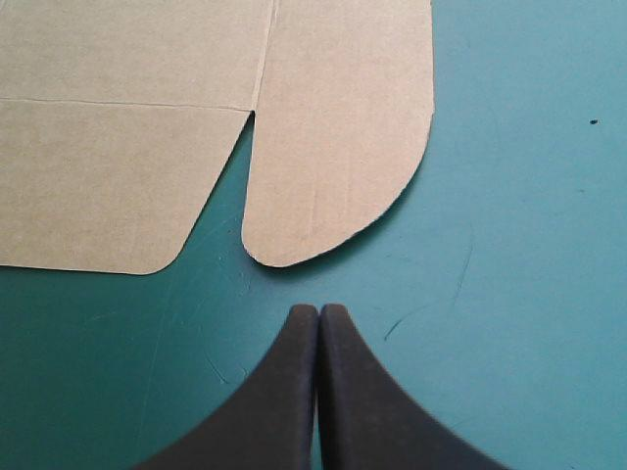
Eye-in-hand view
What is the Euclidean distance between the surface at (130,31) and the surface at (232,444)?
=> ~11.6 in
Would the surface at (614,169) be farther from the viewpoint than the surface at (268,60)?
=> nope
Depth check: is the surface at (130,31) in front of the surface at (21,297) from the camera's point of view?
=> nope
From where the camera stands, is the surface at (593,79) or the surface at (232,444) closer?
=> the surface at (232,444)
